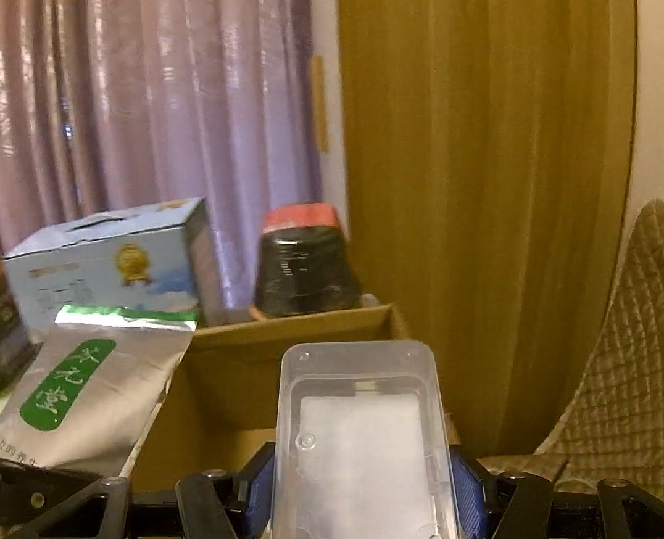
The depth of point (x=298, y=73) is 1.33 m.
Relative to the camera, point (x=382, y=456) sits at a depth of 0.12 m.
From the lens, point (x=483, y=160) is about 0.67 m away.
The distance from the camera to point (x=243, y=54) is 1.29 m.
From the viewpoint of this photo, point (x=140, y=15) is 1.25 m away.
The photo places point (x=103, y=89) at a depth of 1.29 m.
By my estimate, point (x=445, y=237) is 0.71 m from the camera.
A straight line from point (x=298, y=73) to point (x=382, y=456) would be 1.38 m long.
